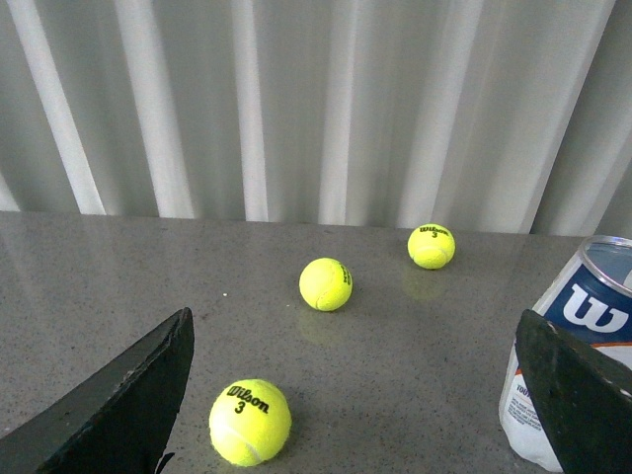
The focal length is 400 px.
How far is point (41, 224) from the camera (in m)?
0.653
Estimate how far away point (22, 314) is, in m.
0.471
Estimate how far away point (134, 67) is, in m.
0.562
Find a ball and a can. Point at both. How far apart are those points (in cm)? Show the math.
Ball: at (249, 419), depth: about 30.4 cm
Can: at (587, 300), depth: about 25.7 cm
Difference across the image: about 25.1 cm
Depth difference = 30.4 - 25.7 = 4.7 cm
Distance = sqrt(difference across the image^2 + depth difference^2) = sqrt(25.1^2 + 4.7^2) = 25.5 cm
